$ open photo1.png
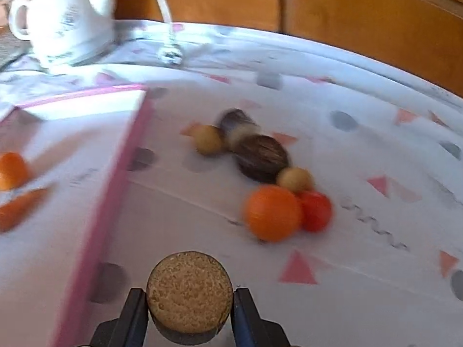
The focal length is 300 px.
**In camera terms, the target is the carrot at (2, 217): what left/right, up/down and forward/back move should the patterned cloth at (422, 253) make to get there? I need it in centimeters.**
34.0 left, then 2.8 up, then 3.2 forward

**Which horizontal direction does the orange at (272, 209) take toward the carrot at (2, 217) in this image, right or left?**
left

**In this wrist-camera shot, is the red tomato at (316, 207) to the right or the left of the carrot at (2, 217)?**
right

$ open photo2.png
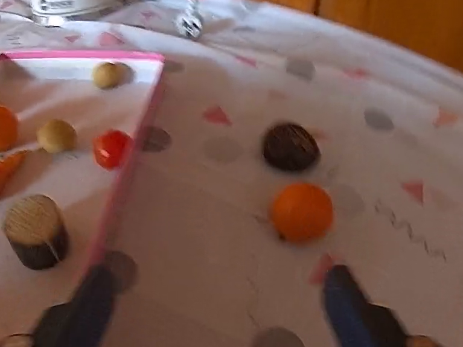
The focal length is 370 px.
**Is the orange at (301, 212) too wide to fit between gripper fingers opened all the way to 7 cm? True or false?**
False

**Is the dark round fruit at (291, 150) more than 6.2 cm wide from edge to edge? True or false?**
False

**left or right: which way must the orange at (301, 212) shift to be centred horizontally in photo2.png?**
left

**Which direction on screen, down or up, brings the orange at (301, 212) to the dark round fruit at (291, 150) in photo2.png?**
up

